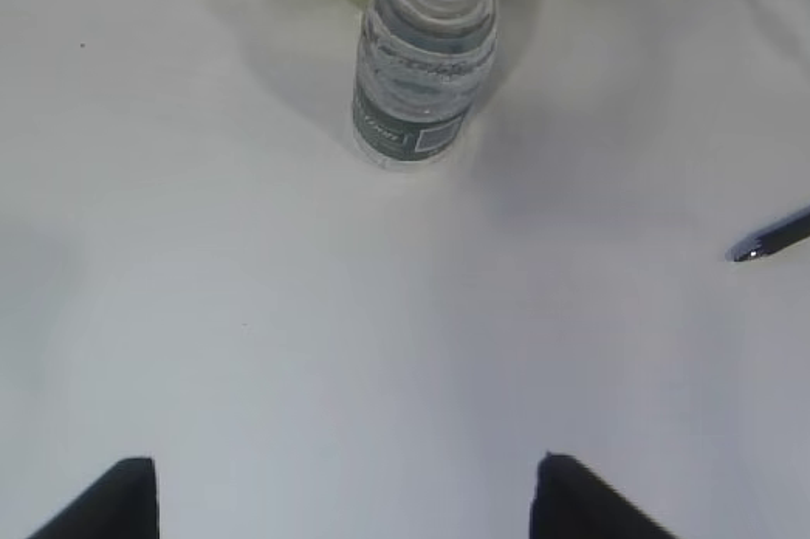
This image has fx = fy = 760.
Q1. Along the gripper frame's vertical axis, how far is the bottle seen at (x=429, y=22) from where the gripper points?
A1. Up 71 millimetres.

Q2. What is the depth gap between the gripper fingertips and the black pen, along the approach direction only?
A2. Around 303 millimetres.

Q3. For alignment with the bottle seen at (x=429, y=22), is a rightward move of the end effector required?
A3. Yes.

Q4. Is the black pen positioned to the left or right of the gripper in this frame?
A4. Right.

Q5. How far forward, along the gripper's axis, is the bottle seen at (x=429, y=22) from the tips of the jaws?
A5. Around 208 millimetres.

